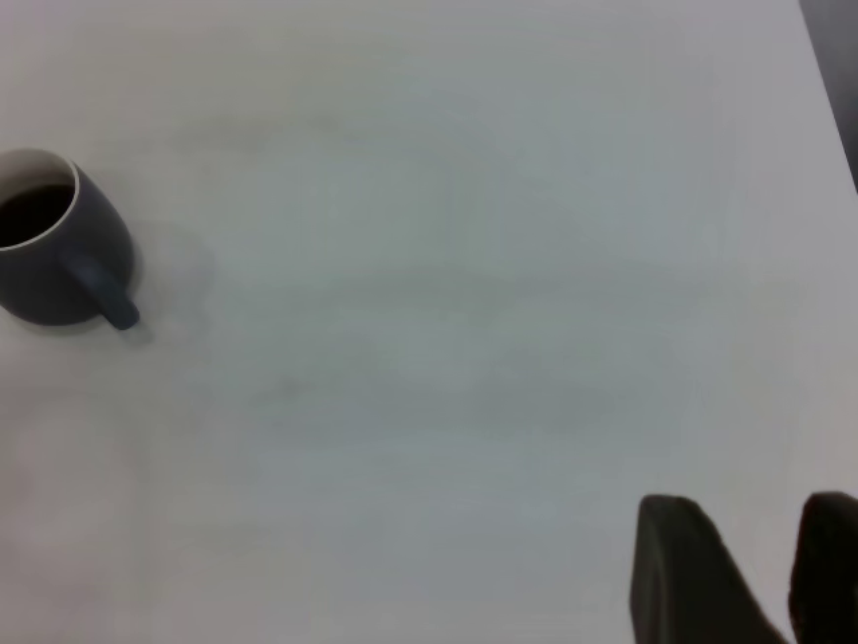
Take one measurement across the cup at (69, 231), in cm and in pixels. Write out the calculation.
Actual span: about 10.4 cm
Opposite edges: (69, 161), (69, 324)
Span in pixels = 324 - 161 = 163 px
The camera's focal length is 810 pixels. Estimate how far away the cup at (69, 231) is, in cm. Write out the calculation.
Depth = focal length * actual span / span in pixels = 810 * 10.4 / 163 = 51.7 cm
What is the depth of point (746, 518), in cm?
47.5
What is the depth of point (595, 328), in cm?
53.6
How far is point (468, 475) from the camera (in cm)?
48.8
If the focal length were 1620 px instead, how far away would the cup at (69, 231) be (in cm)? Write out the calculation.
Depth = focal length * actual span / span in pixels = 1620 * 10.4 / 163 = 103.4 cm
